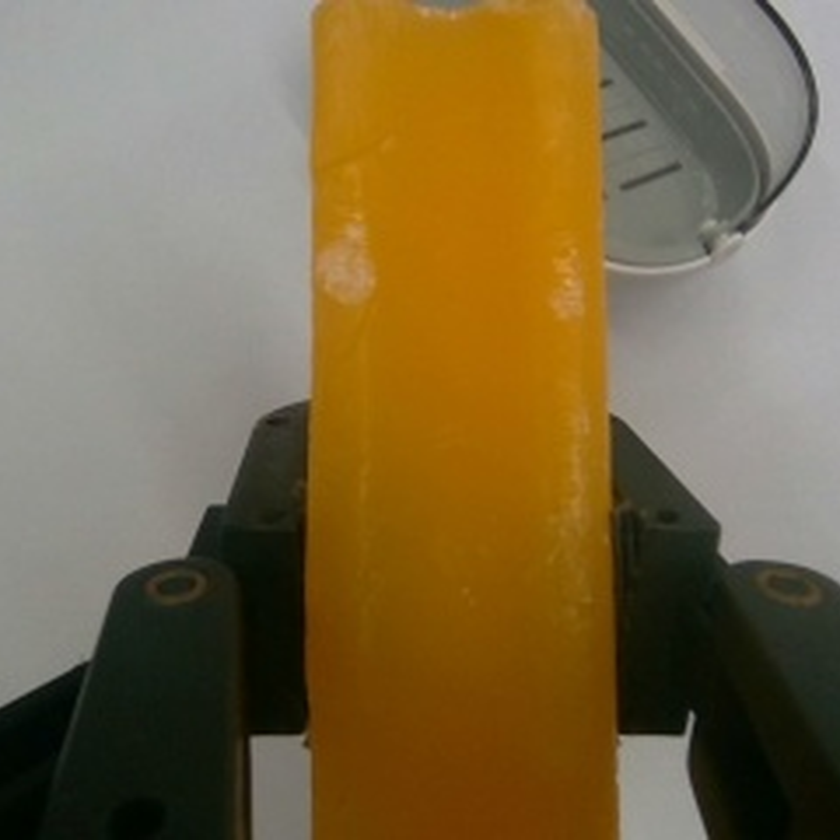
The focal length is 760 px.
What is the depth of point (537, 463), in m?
0.075
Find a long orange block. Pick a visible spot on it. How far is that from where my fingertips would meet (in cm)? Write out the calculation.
Where the fingertips would meet: pixel (430, 463), depth: about 11.2 cm
Long orange block: pixel (460, 498), depth: about 7.5 cm
Ahead = object depth - fingertip depth = 7.5 - 11.2 = -3.7 cm
Right of the fingertips: about 0.0 cm
Down from the fingertips: about 0.1 cm
Distance = sqrt(ahead^2 + right^2 + down^2) = sqrt((-3.7)^2 + 0.0^2 + 0.1^2) = 3.7 cm
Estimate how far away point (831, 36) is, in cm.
25.9
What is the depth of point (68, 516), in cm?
21.0
